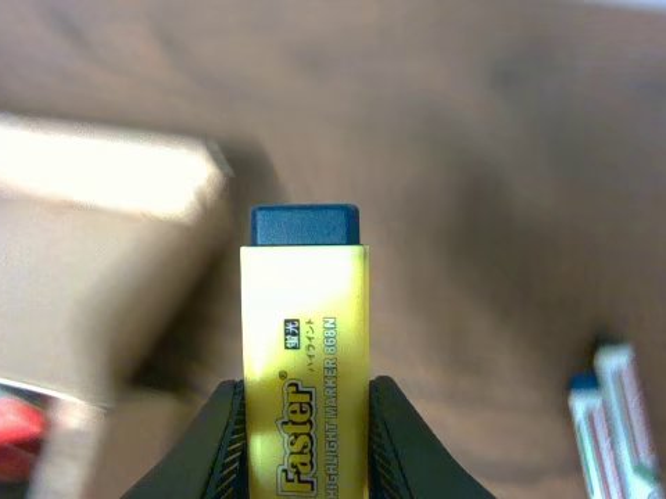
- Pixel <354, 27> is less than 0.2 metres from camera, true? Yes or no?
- no
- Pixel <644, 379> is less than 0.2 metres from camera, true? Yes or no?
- no
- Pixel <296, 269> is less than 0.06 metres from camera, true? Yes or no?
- no
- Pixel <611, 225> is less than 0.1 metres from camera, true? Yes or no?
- no
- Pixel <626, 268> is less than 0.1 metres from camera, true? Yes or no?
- no
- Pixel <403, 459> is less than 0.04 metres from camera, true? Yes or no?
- no
